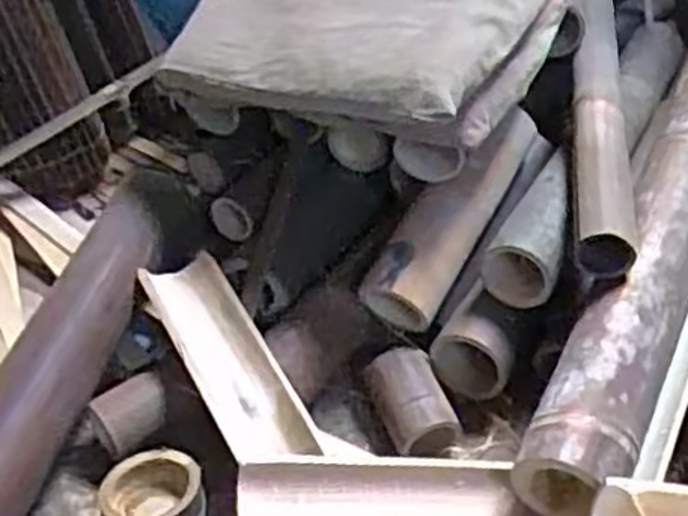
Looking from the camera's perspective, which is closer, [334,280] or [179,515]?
[179,515]

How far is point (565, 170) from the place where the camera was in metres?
0.851

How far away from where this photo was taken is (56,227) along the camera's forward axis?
91.1cm

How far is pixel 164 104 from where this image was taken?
94.1 centimetres

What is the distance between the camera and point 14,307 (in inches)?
34.11

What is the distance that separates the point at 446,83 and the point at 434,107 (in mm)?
33

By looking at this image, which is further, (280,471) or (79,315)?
(79,315)

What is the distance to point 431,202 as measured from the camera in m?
0.845

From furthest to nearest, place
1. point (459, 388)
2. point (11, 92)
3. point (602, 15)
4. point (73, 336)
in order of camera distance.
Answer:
point (602, 15), point (11, 92), point (459, 388), point (73, 336)

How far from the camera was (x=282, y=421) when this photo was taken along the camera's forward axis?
0.760 m

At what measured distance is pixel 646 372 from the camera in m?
0.683

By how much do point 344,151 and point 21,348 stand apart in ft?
1.176

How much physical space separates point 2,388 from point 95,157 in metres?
0.327

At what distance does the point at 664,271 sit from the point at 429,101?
24.6 cm

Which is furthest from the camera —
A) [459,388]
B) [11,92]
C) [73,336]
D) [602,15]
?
[602,15]

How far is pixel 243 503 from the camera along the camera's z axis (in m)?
0.667

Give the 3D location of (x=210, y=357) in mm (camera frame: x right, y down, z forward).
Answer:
(-112, 84, 772)

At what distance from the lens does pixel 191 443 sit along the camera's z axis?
761mm

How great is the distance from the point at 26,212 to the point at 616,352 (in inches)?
22.55

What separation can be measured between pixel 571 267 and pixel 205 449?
34.8 cm

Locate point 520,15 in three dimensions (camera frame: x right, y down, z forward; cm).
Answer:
(15.2, -21.0, 77.3)

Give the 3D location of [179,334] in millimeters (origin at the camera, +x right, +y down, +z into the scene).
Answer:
(-138, 65, 781)

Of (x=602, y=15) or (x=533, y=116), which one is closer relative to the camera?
(x=533, y=116)
